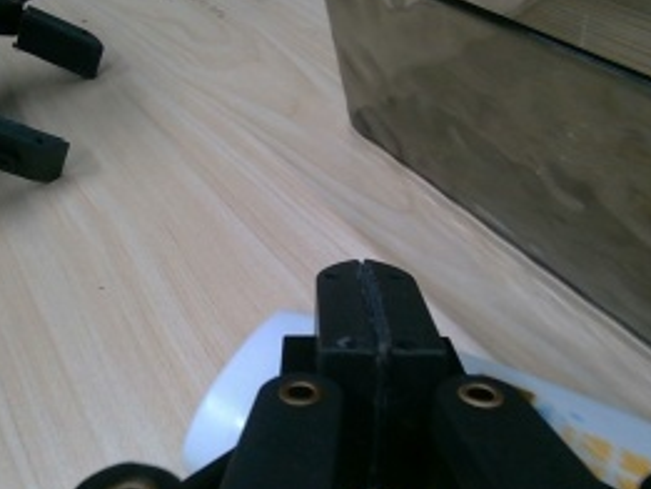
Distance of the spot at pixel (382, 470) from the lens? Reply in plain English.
It's about 3.0 inches away.
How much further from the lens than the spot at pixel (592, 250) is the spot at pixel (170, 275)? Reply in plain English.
About 2.1 inches further away.
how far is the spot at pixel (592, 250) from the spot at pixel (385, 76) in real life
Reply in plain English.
About 3.4 inches, straight-line.
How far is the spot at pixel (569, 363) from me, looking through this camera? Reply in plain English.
The camera is 6.1 inches from the spot at pixel (569, 363).
